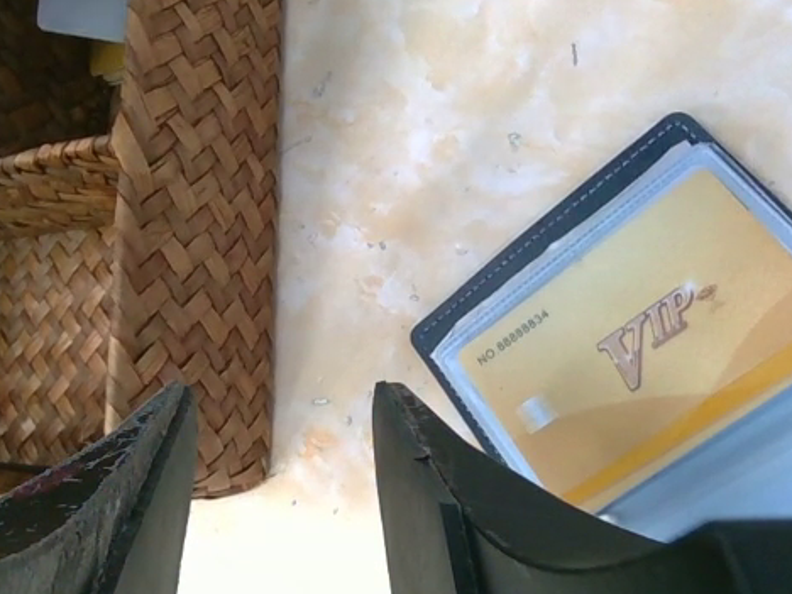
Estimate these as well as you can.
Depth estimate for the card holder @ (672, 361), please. 19.0 cm, roughly.
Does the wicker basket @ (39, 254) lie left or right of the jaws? Pretty sure it's left.
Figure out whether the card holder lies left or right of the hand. For the card holder, it's right.
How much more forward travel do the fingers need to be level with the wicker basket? Approximately 15.4 cm.
